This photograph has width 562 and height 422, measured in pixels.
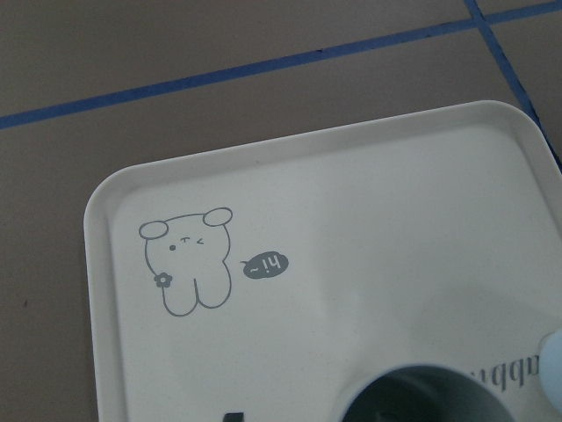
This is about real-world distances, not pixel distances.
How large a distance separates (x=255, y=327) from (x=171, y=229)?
0.081 metres

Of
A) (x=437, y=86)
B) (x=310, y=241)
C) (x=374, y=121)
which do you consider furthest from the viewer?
(x=437, y=86)

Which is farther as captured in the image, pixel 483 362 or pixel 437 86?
pixel 437 86

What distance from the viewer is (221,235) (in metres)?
0.262

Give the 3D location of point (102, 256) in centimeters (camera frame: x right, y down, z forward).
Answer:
(-11.1, 2.7, 25.3)

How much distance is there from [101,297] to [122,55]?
0.589ft

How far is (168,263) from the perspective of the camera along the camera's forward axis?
0.255 metres

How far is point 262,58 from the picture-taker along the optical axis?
308mm

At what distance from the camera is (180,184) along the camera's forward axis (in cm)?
27.2

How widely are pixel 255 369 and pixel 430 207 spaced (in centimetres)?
15.3

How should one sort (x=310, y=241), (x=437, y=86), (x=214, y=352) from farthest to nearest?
(x=437, y=86) > (x=310, y=241) > (x=214, y=352)

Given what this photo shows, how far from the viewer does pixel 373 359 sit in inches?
9.47

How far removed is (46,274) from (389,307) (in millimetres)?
213

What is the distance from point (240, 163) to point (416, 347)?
0.160m

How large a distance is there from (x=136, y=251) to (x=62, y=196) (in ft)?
0.213

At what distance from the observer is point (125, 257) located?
0.837 ft

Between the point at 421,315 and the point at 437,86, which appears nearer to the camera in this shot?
the point at 421,315

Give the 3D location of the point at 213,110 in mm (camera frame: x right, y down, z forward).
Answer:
(-48, -74, 293)

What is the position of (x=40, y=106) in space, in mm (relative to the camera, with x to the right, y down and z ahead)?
(-171, -76, 290)

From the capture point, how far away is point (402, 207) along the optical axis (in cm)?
27.2

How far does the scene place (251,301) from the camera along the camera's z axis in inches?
9.82

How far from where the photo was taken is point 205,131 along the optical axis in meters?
0.287

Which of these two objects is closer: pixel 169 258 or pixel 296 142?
pixel 169 258
